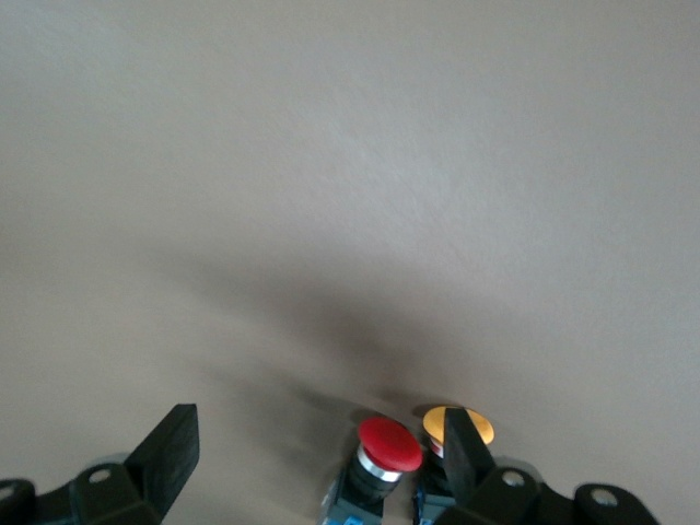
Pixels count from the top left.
Q: How far should you strafe to line up with the yellow-orange cap?
a) left: 57 mm b) right: 57 mm
A: b) right: 57 mm
Q: Quick check: fingertips to the yellow-orange cap, along the approach axis, how far?
a) 138 mm b) 70 mm
A: b) 70 mm
